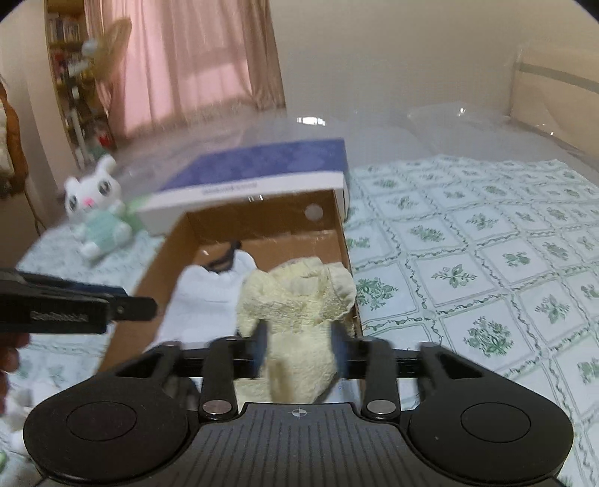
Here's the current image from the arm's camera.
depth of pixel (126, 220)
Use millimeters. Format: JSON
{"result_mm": 467}
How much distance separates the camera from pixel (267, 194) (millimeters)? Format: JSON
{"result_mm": 375}
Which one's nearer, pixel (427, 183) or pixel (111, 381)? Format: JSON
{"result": "pixel (111, 381)"}
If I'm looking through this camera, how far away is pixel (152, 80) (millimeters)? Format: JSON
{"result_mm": 1523}
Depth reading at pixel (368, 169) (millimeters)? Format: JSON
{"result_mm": 548}
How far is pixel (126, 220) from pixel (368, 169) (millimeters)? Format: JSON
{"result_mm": 498}
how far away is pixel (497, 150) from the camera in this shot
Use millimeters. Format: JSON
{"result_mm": 612}
